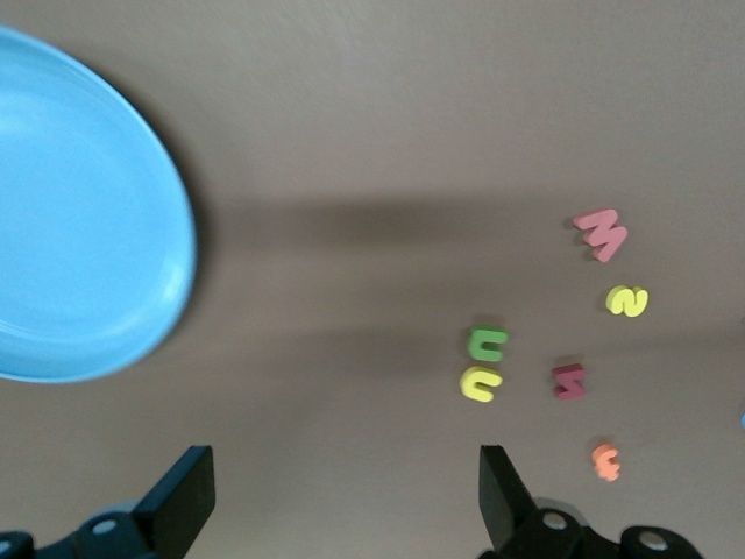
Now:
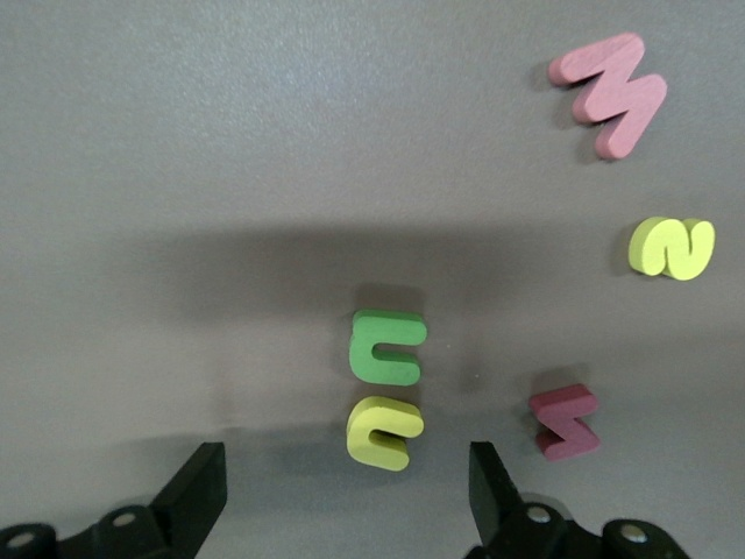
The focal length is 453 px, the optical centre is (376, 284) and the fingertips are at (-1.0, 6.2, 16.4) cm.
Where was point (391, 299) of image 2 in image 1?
[490, 321]
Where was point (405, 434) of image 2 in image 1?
[492, 385]
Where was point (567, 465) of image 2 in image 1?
[569, 403]
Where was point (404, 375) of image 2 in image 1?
[494, 356]
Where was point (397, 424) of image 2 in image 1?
[488, 379]
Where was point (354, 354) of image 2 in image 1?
[472, 347]
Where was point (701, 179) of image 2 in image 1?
[643, 269]
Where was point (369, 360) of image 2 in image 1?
[479, 349]
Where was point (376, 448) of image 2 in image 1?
[476, 390]
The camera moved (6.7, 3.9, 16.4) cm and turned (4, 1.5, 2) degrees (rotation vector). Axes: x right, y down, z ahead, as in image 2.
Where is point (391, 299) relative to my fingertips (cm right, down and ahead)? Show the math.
In image 1: (490, 321)
Lens distortion: small
Without the rotation = (490, 321) rotated by (-4, -1.5, -2) degrees = (480, 349)
Parallax in x = 480 - 391 = 89 px
Pixels from centre = 480 - 376 = 104 px
Depth = (focal length · move right - pixels from centre · move ahead) / parallax = (453 · 6.7 - 104 · 16.4) / 89 = (3035.1 - 1705.6) / 89 = 1329.5 / 89 = 14.9 cm
Right of the camera = (x - centre x) · depth / focal length = (391 - 376) · 14.9 / 453 = 0.5 cm
Down from the camera = (y - centre y) · depth / focal length = (299 - 284) · 14.9 / 453 = 0.5 cm
Offset = (right, down, depth) - fingertips = (0.5, 0.5, 14.9) - (-1.0, 6.2, 16.4) = (1.5, -5.7, -1.5) cm
Between the fingers? no
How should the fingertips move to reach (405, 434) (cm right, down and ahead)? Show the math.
In image 1: (492, 385)
Lens distortion: small
Without the rotation = (492, 385) rotated by (-4, -1.5, -2) degrees = (485, 414)
Parallax in x = 485 - 405 = 80 px
Pixels from centre = 485 - 376 = 109 px
Depth = (focal length · move right - pixels from centre · move ahead) / parallax = (453 · 6.7 - 109 · 16.4) / 80 = (3035.1 - 1787.6) / 80 = 1247.5 / 80 = 15.6 cm
Right of the camera = (x - centre x) · depth / focal length = (405 - 376) · 15.6 / 453 = 1.0 cm
Down from the camera = (y - centre y) · depth / focal length = (434 - 284) · 15.6 / 453 = 5.2 cm
Offset = (right, down, depth) - fingertips = (1.0, 5.2, 15.6) - (-1.0, 6.2, 16.4) = (2.0, -1.0, -0.8) cm
Between the fingers? maybe
